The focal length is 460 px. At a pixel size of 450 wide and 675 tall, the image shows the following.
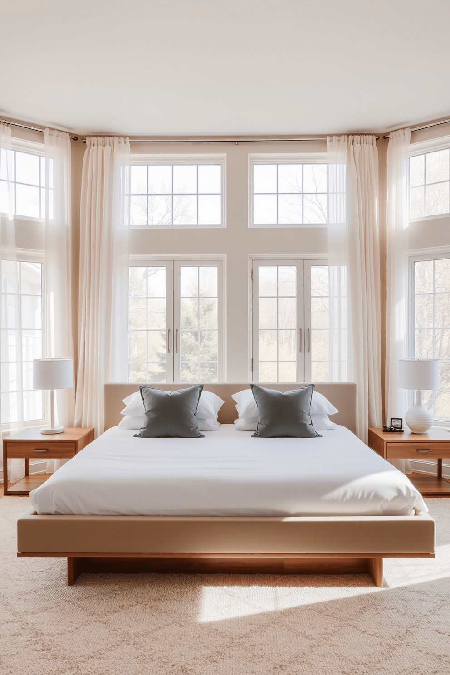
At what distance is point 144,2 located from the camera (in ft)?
8.95

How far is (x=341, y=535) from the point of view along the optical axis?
2.36 meters

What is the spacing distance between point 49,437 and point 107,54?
2.94 metres

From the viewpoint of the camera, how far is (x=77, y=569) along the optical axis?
2547 millimetres

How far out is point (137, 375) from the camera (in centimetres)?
472

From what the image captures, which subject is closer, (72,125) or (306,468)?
(306,468)

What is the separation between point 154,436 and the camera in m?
3.53

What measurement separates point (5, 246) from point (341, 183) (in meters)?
3.23

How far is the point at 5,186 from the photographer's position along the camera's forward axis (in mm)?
4273

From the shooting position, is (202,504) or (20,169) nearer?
(202,504)

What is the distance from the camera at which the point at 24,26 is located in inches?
116

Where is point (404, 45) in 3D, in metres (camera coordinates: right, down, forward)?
(1.22, -1.98, 3.14)

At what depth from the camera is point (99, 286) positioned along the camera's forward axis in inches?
177

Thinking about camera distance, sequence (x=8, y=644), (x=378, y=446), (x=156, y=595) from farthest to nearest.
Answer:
(x=378, y=446), (x=156, y=595), (x=8, y=644)

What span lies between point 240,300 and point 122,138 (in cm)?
197

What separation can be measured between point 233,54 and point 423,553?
332 centimetres

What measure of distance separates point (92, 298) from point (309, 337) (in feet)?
7.12

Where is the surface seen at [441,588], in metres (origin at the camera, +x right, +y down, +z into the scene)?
(1.15, 1.33, 2.47)

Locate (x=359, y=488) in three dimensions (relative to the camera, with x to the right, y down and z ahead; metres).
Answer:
(0.71, 0.79, 2.44)

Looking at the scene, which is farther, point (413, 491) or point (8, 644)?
point (413, 491)

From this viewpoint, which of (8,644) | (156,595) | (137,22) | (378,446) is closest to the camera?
(8,644)

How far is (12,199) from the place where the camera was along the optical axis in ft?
14.3

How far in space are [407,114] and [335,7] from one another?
1.74m
